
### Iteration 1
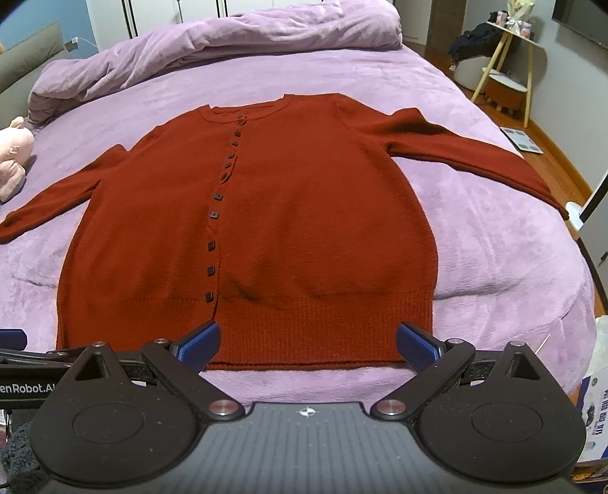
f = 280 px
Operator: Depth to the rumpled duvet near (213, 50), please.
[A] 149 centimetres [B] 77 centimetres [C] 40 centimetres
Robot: [B]
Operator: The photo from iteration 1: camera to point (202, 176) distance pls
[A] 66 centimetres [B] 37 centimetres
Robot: [B]
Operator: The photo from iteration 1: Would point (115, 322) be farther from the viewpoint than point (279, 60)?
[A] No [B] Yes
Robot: [A]

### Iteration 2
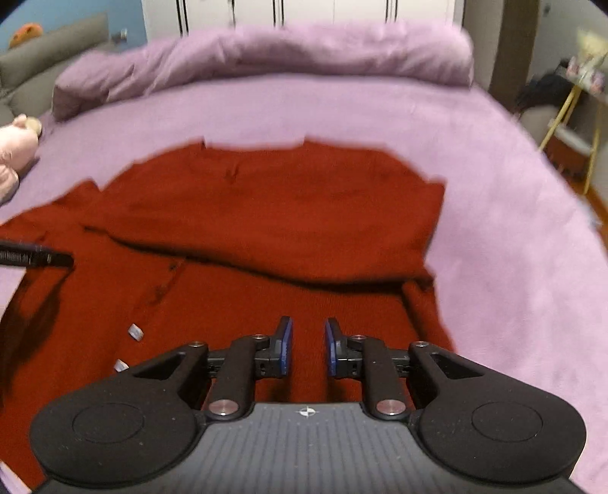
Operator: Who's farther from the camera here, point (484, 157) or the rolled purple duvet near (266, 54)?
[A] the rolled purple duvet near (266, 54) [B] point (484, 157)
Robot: [A]
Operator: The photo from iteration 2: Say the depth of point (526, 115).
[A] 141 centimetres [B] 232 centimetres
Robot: [A]
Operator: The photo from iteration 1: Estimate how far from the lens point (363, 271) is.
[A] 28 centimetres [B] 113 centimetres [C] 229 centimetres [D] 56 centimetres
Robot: [A]
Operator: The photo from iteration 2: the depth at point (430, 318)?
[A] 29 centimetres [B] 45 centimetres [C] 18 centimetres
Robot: [C]
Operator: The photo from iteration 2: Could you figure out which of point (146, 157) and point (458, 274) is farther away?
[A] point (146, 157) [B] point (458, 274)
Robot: [A]
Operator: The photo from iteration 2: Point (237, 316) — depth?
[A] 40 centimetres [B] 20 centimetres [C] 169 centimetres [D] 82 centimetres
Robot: [B]
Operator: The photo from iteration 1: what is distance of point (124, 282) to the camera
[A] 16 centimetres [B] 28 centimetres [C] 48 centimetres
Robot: [B]
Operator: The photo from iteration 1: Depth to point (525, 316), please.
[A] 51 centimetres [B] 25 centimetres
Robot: [B]
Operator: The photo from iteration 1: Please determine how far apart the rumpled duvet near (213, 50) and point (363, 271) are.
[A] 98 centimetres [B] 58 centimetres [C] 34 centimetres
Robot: [A]
